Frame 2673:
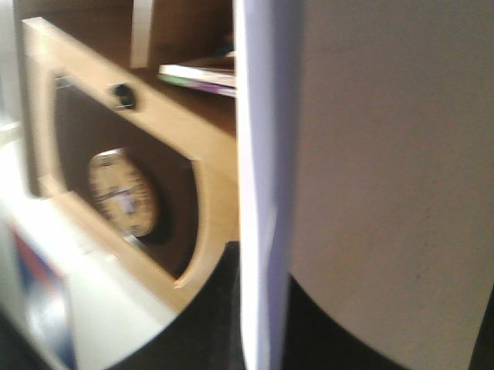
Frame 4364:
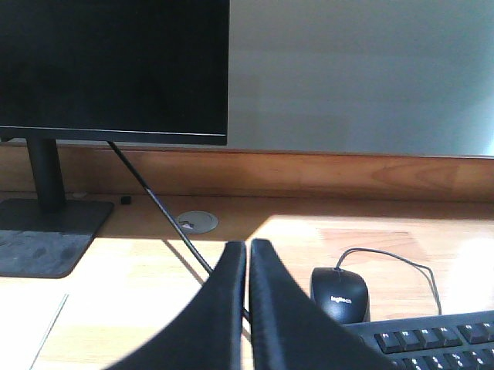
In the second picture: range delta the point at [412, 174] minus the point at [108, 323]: 28.5 centimeters
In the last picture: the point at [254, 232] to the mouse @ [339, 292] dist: 21.1 centimeters
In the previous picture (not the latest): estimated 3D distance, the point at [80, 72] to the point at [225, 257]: 73.7 centimeters
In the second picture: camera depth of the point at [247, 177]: 65.4 centimeters
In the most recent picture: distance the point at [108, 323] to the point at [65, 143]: 35.4 centimeters
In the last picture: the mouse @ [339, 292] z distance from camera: 36.3 centimeters
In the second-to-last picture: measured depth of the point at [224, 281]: 9.0 centimeters
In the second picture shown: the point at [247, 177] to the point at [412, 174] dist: 28.4 centimeters
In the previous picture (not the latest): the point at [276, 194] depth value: 6.9 centimeters
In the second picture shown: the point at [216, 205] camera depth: 63.2 centimeters
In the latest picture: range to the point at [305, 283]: 45.0 centimeters
